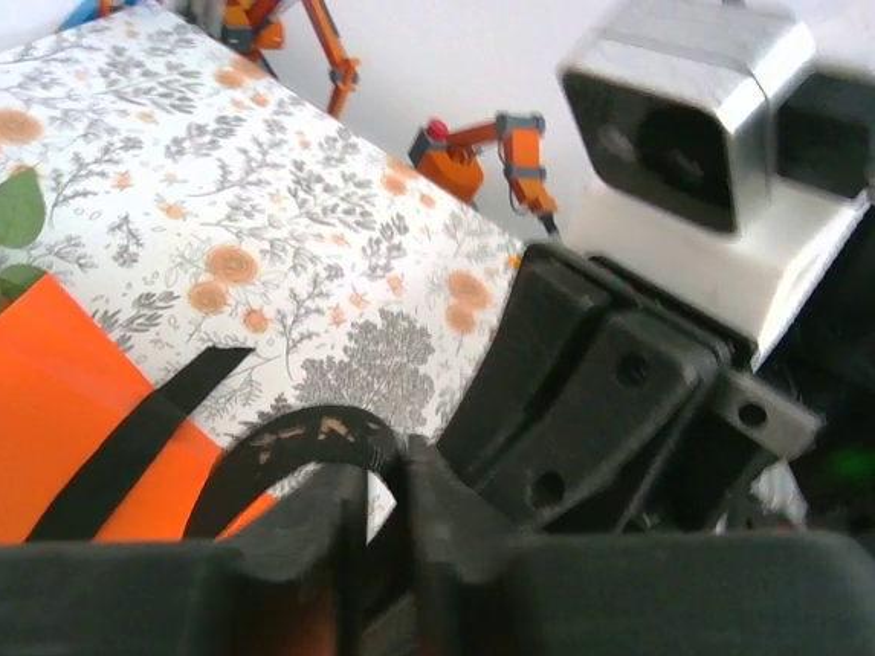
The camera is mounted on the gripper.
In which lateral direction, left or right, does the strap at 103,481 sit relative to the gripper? Left.
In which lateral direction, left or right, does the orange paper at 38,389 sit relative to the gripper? Left.
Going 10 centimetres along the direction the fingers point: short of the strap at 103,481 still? Nope.
